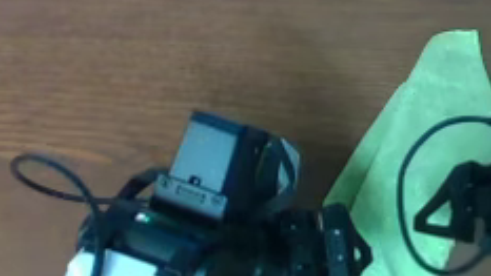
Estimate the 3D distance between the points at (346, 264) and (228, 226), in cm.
10.0
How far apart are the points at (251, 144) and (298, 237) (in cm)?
10.5
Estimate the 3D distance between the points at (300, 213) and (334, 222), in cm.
3.0
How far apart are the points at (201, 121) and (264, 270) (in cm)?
13.4
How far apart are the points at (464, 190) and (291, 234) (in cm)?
14.6
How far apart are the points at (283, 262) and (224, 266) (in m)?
0.11
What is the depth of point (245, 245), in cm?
69.7
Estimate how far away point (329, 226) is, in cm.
75.8
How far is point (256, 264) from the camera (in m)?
0.71
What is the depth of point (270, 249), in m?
0.72
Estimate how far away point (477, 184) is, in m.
0.79
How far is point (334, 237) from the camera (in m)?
0.75
